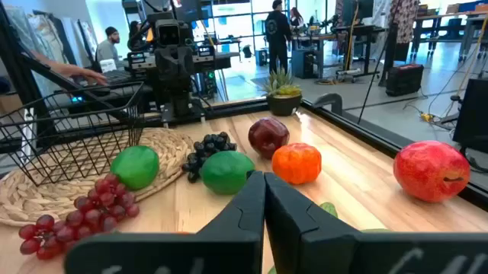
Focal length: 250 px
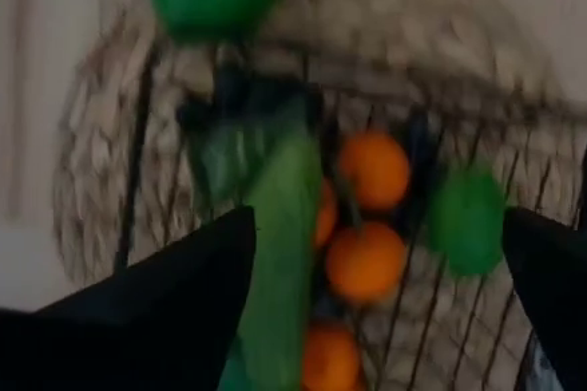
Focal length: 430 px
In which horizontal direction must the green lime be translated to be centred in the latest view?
Left.
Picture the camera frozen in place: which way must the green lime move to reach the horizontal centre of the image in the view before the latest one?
Right.
